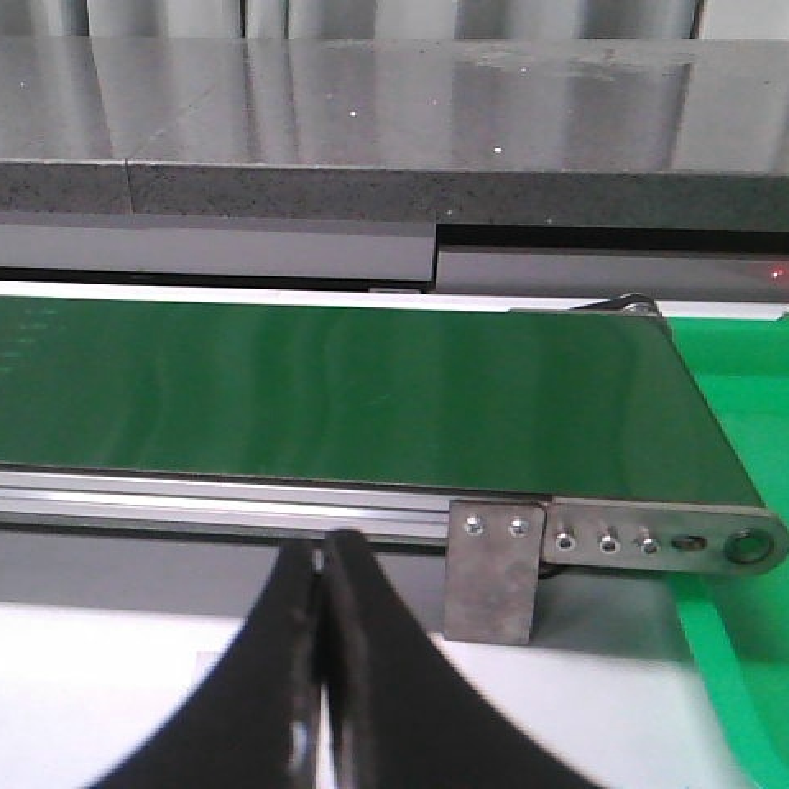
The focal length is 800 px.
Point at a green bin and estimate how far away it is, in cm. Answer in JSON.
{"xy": [766, 656], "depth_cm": 30.4}
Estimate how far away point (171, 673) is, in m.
0.310
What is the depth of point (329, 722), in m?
0.101
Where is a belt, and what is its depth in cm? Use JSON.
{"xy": [207, 393], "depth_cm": 35.2}
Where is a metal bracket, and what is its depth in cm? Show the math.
Location: (493, 566)
Opposite edges: (445, 569), (535, 575)
Span in the image = sqrt((535 - 445)^2 + (575 - 569)^2) = 90 px
Physical span: about 3.3 cm
Distance from the camera = focal length * physical span / span in the image = 800 * 3.3 / 90 = 29.3 cm
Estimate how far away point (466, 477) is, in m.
0.296
